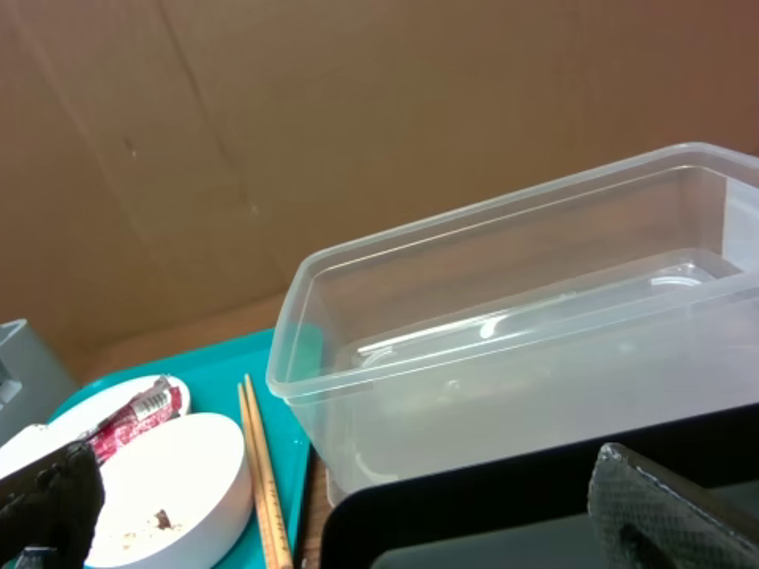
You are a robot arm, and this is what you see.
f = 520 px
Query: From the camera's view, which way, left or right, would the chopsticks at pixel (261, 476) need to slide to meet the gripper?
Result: right
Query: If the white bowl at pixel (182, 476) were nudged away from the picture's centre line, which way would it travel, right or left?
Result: left
